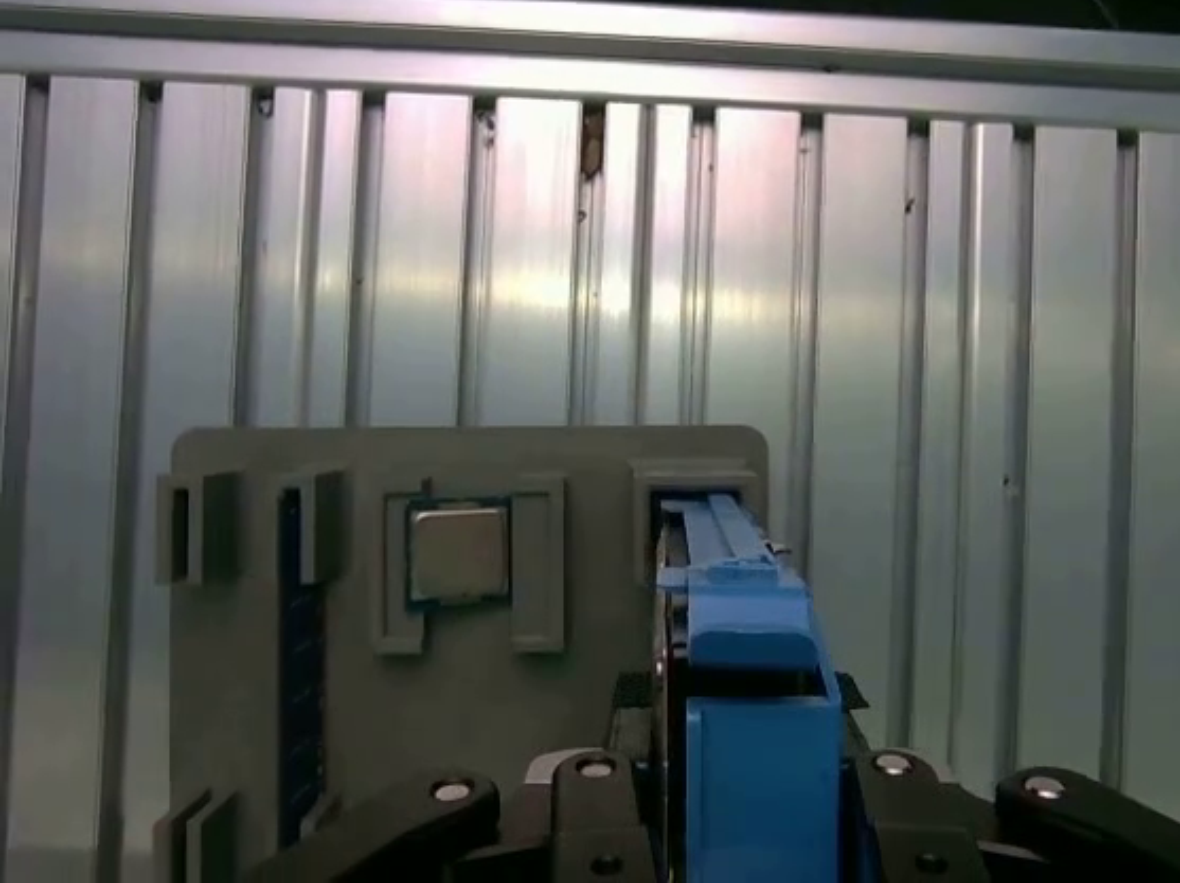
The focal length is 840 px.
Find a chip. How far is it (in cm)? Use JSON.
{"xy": [456, 551], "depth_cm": 28.2}
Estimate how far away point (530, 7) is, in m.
0.30
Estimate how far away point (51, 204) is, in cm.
29.8
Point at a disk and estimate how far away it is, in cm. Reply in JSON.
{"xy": [742, 706], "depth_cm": 11.6}
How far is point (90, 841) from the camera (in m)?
0.29
